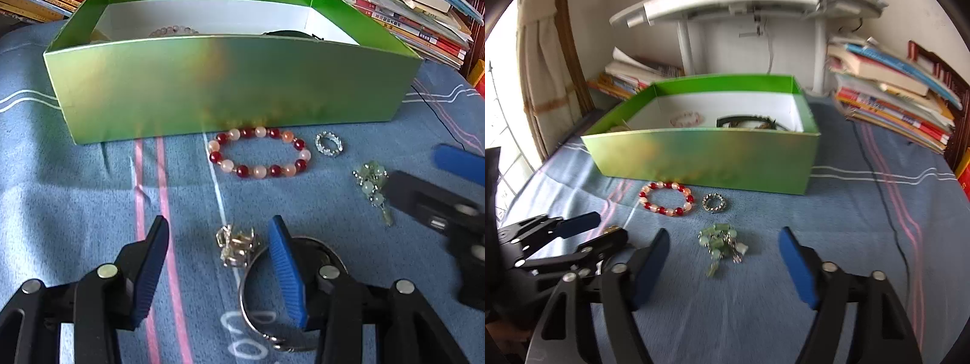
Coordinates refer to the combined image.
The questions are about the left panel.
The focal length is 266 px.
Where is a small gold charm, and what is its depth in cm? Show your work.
Position in the image: (237, 246)
Edges: (232, 268), (239, 231)
Apparent size = √((239 − 232)² + (268 − 231)²) = 38 px
Actual size ≈ 1.8 cm
Depth = focal length × actual size / apparent size = 266 × 1.8 / 38 = 12.6 cm
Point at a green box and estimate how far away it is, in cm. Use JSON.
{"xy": [225, 87], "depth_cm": 15.5}
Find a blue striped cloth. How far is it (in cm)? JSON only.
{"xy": [1, 208], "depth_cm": 12.5}
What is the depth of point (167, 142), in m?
0.175
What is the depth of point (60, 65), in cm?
11.9
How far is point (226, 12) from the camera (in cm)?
29.5
